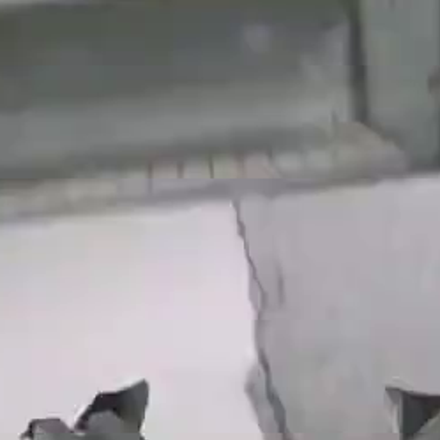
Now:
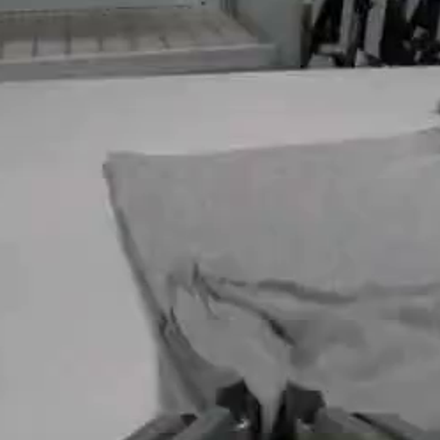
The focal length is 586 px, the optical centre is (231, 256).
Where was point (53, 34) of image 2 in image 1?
[197, 160]
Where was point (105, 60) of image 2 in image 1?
[247, 179]
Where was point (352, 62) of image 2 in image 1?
out of view
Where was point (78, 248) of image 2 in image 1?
[251, 373]
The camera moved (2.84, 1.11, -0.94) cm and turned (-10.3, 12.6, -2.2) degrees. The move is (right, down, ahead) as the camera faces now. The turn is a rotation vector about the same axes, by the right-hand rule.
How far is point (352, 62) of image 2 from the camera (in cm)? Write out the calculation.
Match in image 1: out of view, so can't triangulate
Estimated depth ≈ 122.5 cm
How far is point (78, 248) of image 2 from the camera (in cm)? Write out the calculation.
Match in image 1: (251, 373)
Lens distortion: small
Without the rotation = (251, 373) rotated by (10.3, -12.6, 2.2) degrees = (119, 265)
Parallax in x = 119 − 78 = 41 px
Pixels from centre = 119 − 231 = -112 px
Depth = (focal length × move right − pixels from centre × move ahead) ÷ parallax = (586 × 2.84 − (-112) × (-0.94)) ÷ 41 = (1664.24 − 105.28) ÷ 41 = 1558.96 ÷ 41 = 38.0 cm
